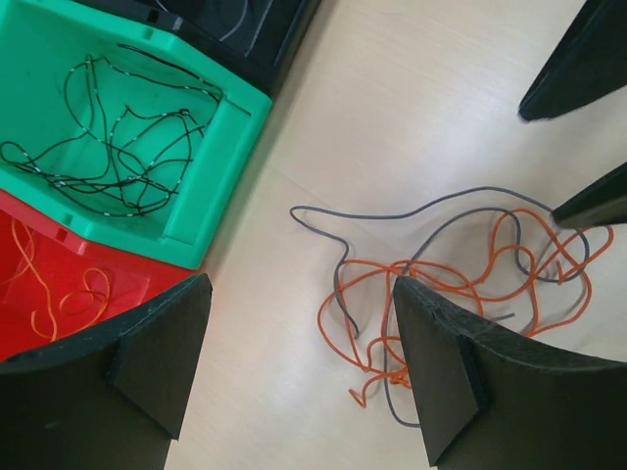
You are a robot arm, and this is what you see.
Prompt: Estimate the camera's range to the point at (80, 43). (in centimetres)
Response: It's about 27.3cm away.

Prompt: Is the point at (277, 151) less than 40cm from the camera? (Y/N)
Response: Y.

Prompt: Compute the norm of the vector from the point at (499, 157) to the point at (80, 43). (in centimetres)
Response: Estimated: 29.7cm.

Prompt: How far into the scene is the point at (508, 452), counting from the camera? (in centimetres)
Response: It's about 6.8cm away.

